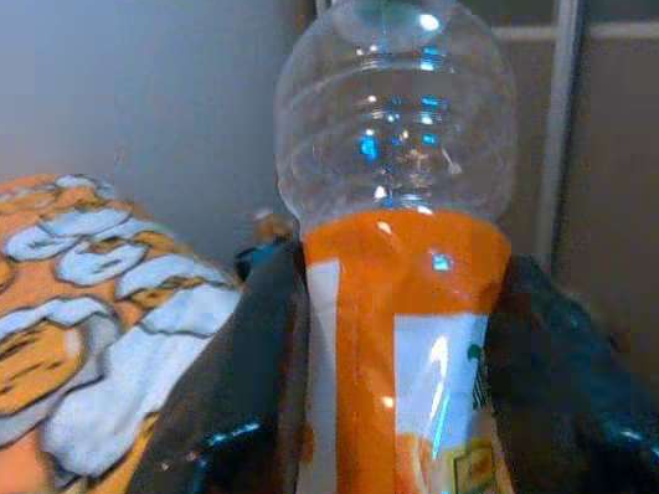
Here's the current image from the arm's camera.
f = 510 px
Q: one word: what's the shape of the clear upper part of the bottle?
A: rounded
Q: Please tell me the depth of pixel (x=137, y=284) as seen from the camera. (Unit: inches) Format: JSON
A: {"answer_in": 22.2}
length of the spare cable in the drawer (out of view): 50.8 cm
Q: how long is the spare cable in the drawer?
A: 50.8 cm
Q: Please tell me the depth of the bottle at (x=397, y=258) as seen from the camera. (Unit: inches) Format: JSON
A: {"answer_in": 3.1}
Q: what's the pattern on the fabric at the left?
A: white and orange cartoon-like shapes with dark outlines
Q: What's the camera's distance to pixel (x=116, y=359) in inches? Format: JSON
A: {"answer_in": 17.5}
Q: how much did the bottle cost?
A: Can't tell the bottle's price from a photo.
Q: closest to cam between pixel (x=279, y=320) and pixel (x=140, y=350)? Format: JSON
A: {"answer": "pixel (x=279, y=320)"}
